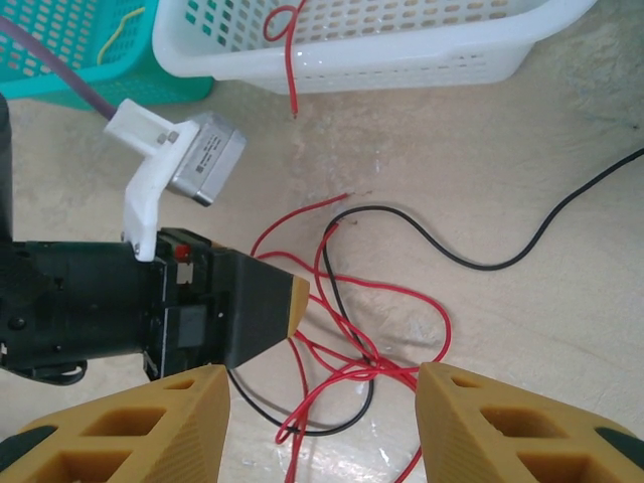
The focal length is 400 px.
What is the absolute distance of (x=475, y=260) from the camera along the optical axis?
25.9 cm

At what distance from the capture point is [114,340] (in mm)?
176

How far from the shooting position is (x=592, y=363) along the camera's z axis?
0.223 m

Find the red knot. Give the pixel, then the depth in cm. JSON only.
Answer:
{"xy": [377, 357], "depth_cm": 26.9}

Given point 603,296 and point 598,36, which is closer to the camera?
point 603,296

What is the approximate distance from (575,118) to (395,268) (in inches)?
5.83

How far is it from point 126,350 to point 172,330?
0.112ft

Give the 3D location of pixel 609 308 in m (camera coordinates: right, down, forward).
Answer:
(0.165, 0.040, 0.224)

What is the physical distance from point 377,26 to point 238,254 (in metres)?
0.228

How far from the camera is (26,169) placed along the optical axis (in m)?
0.503

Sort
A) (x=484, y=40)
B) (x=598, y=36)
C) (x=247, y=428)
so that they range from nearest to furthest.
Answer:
(x=484, y=40) → (x=598, y=36) → (x=247, y=428)

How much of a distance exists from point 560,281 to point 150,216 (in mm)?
231

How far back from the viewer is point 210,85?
0.379 metres

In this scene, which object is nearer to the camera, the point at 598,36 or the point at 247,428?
the point at 598,36

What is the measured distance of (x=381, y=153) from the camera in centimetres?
30.0

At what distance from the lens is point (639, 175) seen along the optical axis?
0.751ft

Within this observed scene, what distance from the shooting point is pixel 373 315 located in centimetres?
28.1

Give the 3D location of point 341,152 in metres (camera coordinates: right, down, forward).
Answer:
(0.017, -0.069, 0.314)
